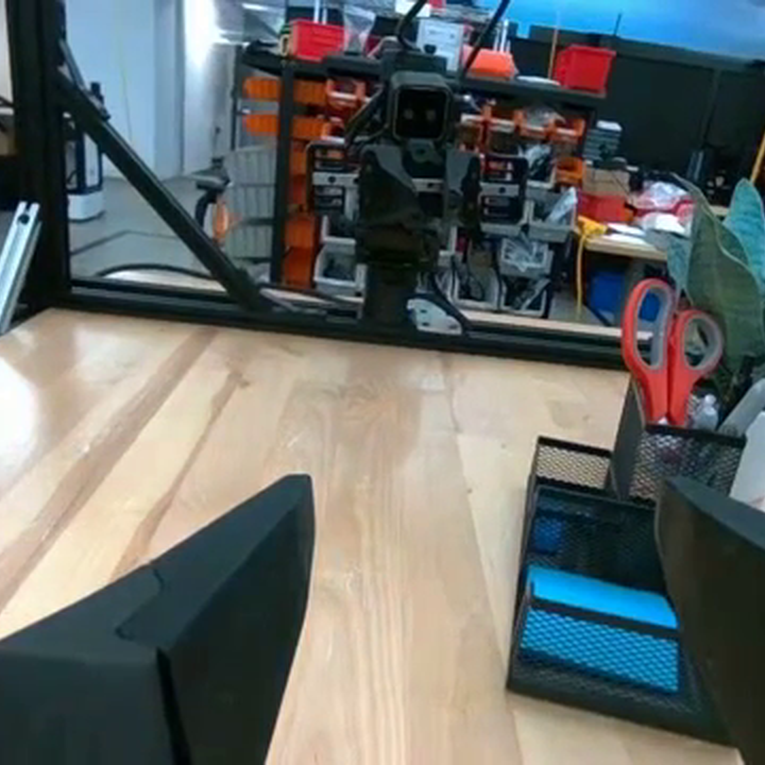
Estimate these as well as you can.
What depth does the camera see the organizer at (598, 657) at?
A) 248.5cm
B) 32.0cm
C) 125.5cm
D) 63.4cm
B)
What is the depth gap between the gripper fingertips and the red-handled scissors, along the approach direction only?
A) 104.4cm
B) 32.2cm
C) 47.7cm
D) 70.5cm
B)
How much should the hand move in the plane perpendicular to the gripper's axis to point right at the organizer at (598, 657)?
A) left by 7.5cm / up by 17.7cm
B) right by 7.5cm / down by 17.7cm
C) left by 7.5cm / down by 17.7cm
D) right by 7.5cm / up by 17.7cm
B)
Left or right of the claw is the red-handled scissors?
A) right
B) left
A)
